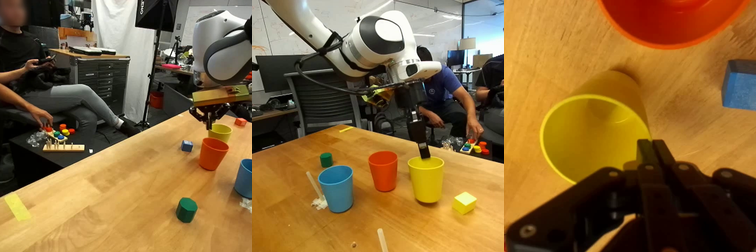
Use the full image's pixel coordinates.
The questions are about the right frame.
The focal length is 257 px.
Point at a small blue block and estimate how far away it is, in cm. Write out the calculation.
Location: (753, 88)
Edges: (750, 110), (755, 60)
Apparent size = sqrt((755 - 750)**2 + (110 - 60)**2) = 50 px
Actual size ~ 3.8 cm
Distance = focal length * actual size / apparent size = 257 * 3.8 / 50 = 19.5 cm
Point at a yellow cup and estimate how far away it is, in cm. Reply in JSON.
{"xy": [589, 133], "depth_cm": 22.5}
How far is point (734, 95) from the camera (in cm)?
18.9
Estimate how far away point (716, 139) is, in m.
0.243
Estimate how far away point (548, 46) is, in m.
0.249
